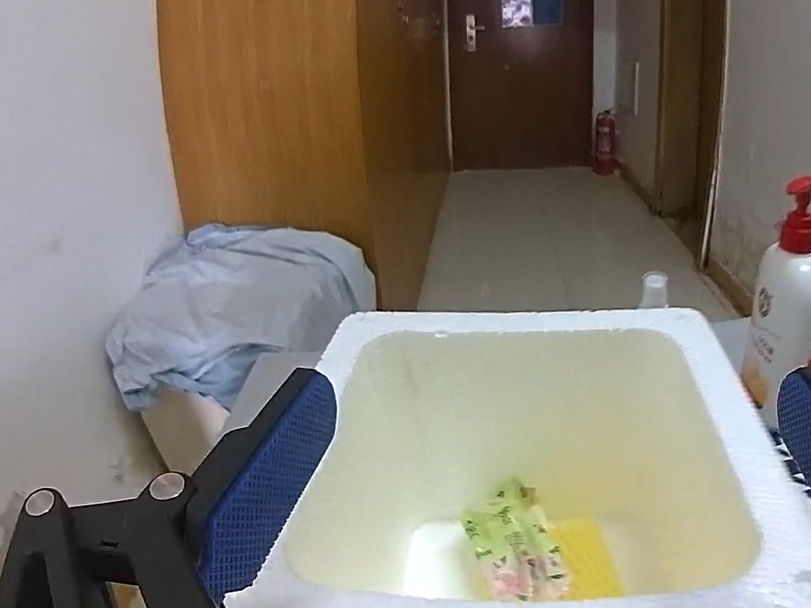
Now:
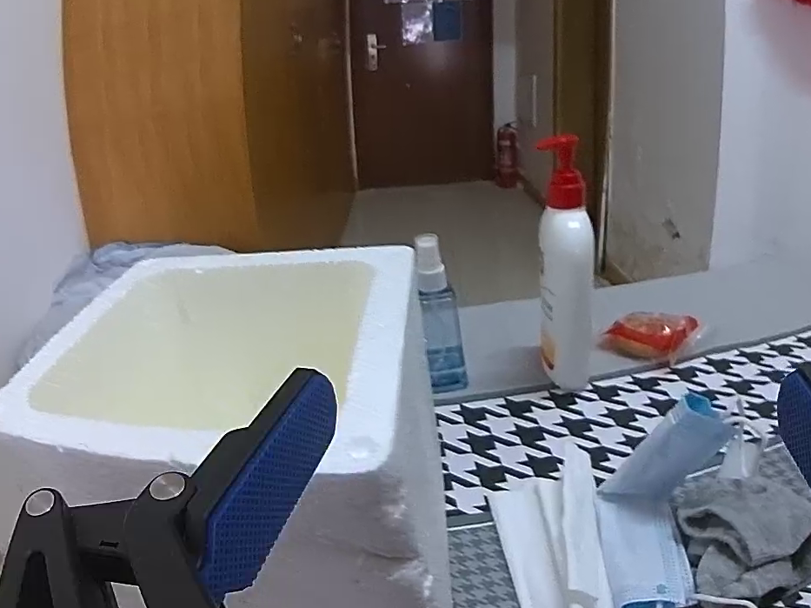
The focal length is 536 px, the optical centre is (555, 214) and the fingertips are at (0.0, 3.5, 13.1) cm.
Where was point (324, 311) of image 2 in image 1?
[611, 390]
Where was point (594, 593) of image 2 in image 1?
out of view
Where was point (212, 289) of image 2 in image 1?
[453, 355]
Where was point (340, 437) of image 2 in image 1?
[779, 575]
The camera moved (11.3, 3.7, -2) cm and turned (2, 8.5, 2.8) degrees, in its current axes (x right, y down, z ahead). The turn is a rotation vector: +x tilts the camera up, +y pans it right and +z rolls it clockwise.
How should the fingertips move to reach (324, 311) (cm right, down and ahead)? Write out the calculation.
Match in image 1: (611, 390)
Lens distortion: too large to triangulate
Depth by eye ≈ 26.9 cm
Right of the camera ≈ -12.5 cm
Down from the camera ≈ 5.3 cm
From the fingertips = (right, down, depth) - fingertips = (-12.5, 5.3, 26.9) - (0.0, 3.5, 13.1) = (-12.5, 1.8, 13.8) cm
If I closed now, would that point be between the fingertips? no
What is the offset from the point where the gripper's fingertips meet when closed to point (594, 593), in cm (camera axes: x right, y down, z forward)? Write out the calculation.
Match in image 1: out of view, so can't triangulate
Depth by eye ≈ 21.2 cm
Right of the camera ≈ 1.9 cm
Down from the camera ≈ 18.4 cm
From the fingertips = (right, down, depth) - fingertips = (1.9, 18.4, 21.2) - (0.0, 3.5, 13.1) = (1.9, 14.9, 8.1) cm
If I closed now, would that point be between the fingertips? no
